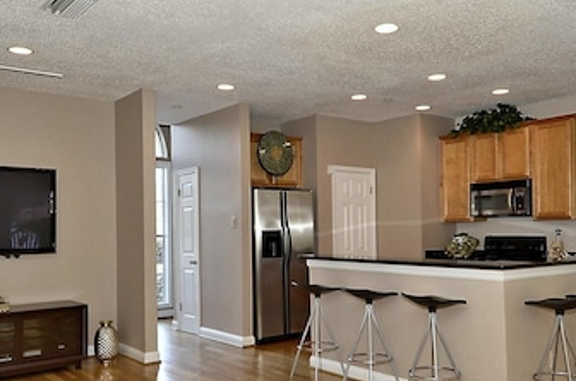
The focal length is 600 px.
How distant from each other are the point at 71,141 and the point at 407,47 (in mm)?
3468

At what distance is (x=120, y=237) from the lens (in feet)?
20.3

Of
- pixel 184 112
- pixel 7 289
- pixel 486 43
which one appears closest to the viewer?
pixel 486 43

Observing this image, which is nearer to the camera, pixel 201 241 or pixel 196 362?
pixel 196 362

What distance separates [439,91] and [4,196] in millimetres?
4332

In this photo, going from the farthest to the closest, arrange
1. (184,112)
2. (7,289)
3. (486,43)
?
(184,112), (7,289), (486,43)

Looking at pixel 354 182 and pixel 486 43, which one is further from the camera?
pixel 354 182

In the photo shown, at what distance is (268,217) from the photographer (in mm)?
6762

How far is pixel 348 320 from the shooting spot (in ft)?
16.8

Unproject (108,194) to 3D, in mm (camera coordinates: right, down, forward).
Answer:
(-1854, 51, 6275)

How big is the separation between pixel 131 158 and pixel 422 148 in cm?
344

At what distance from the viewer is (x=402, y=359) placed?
464 centimetres

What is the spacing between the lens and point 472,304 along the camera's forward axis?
412 centimetres

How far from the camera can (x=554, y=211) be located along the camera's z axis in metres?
6.18

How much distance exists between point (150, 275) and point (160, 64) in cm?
202

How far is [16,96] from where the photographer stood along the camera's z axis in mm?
5786

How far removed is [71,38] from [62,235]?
2.36 meters

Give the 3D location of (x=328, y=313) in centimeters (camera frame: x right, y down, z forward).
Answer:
(36, 110, 532)

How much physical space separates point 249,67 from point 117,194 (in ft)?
7.01

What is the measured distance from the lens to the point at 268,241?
265 inches

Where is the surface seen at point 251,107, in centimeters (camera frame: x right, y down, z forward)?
(-41, -93, 684)

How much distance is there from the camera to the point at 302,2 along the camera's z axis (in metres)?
3.67

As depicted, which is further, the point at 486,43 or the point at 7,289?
the point at 7,289
